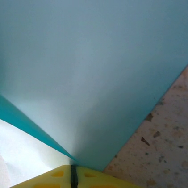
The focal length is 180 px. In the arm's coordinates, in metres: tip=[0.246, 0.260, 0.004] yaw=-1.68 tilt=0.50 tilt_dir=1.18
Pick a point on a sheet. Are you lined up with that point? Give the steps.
Sheet: pixel (85, 76)
Where the gripper would land: (74, 173)
Offset right in the image ~ 0.005 m
Offset up in the image ~ 0.052 m
Image right, in the arm's axes = (cos(yaw), sin(yaw)) = (cos(-1.68), sin(-1.68)) = (-0.109, -0.994)
Image up, in the arm's axes = (-sin(yaw), cos(yaw)) = (0.994, -0.109)
Move = offset right * image right + offset up * image up = 0.005 * (-0.109, -0.994) + 0.052 * (0.994, -0.109) = (0.051, -0.011) m
Target = tip + move = (0.246, 0.260) + (0.051, -0.011) = (0.297, 0.249) m
Distance to move = sqrt(0.051**2 + (-0.011)**2) = 0.052 m
Lined up (within 0.02 m)? 0.052 >= 0.02, so no
